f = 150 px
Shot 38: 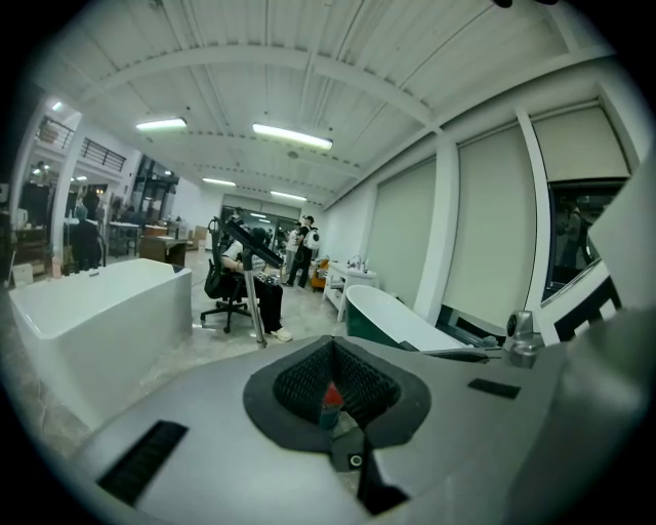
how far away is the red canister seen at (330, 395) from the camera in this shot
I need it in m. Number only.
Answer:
0.58
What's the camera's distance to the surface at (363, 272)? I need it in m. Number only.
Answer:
2.33
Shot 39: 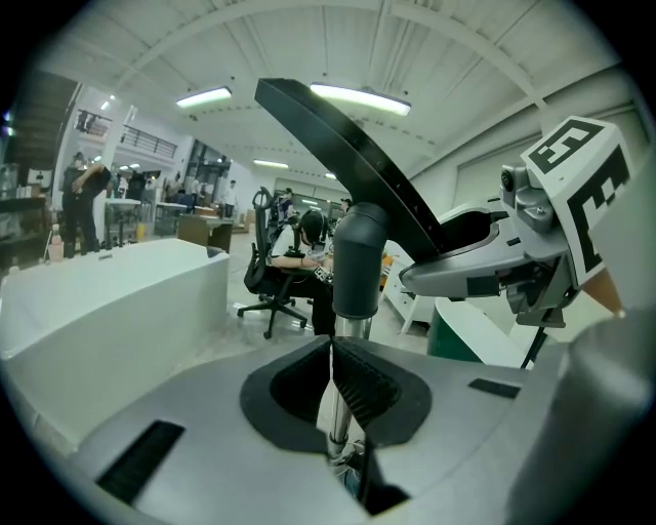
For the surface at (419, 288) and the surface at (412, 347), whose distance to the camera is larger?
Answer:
surface at (412, 347)
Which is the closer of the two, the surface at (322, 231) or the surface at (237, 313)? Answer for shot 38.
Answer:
surface at (237, 313)
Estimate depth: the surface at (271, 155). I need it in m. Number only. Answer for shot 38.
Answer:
3.05
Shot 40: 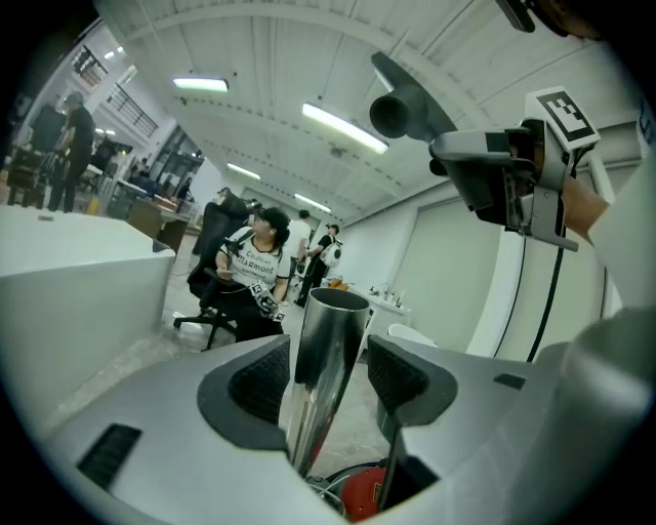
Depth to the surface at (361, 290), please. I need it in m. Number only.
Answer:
2.35
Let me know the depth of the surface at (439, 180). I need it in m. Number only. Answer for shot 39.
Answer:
2.27
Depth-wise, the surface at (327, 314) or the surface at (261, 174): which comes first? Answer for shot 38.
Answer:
surface at (327, 314)
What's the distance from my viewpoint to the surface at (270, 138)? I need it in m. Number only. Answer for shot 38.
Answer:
2.40
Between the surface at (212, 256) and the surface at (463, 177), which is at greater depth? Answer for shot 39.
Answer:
surface at (463, 177)
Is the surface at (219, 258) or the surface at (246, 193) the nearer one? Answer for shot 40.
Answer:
surface at (219, 258)
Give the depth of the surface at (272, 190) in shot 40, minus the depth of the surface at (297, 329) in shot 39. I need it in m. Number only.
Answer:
3.55
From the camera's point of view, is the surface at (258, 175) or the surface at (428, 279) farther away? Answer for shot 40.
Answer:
surface at (258, 175)
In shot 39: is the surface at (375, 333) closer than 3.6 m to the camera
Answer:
yes
